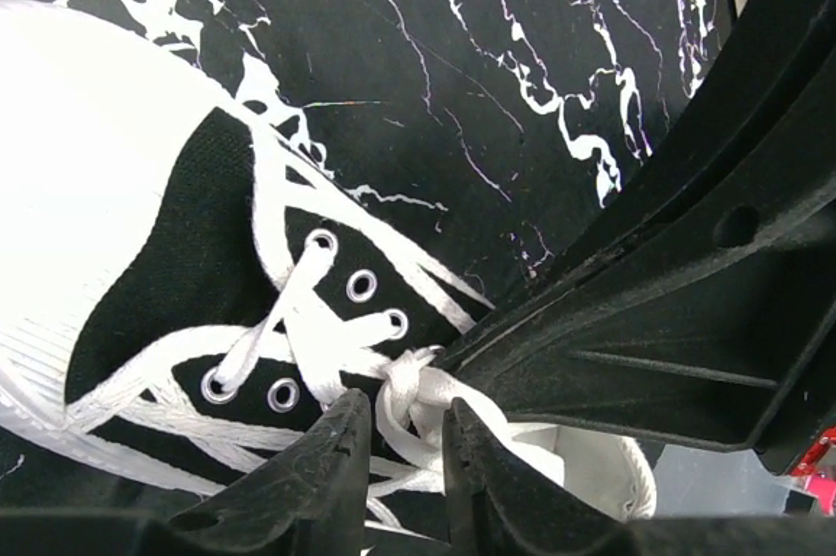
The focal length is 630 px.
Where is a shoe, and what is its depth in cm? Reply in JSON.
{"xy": [55, 177], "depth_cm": 11.8}
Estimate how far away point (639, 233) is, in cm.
14.0
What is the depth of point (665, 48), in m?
0.336
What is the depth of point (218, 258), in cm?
14.2
